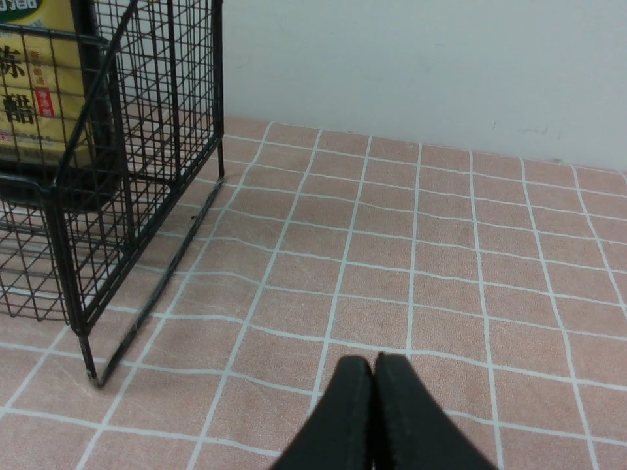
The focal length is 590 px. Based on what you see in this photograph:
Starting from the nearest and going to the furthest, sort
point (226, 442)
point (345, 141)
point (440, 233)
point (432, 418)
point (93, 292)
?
point (432, 418), point (226, 442), point (93, 292), point (440, 233), point (345, 141)

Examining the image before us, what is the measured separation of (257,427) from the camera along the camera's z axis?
12.09 inches

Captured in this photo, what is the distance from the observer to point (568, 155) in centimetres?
58.0

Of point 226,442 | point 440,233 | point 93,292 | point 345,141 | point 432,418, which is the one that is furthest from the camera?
point 345,141

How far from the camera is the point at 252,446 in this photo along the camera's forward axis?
0.977 feet

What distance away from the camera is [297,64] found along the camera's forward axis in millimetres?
574

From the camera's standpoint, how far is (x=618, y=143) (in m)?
0.56

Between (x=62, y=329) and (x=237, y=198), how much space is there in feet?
0.59

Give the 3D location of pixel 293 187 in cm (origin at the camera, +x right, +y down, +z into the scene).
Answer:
(-1.7, -4.1, 51.3)

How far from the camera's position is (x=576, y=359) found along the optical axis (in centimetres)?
36.1

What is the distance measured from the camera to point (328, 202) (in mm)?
496

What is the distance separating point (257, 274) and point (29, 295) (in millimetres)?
140

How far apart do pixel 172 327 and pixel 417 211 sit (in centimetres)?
22.8

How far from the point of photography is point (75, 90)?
0.33 meters

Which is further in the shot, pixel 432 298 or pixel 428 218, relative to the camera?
pixel 428 218

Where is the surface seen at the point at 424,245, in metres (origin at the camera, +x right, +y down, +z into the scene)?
(0.086, 0.008, 0.454)

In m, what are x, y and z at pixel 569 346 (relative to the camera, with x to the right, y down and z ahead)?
(0.164, 0.071, 0.369)

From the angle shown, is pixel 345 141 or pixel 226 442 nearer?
pixel 226 442

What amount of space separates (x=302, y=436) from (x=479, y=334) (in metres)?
0.31

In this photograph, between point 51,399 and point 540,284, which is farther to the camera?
point 540,284

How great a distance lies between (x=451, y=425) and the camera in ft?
0.28

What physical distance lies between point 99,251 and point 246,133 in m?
0.23

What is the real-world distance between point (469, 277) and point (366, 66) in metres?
0.24
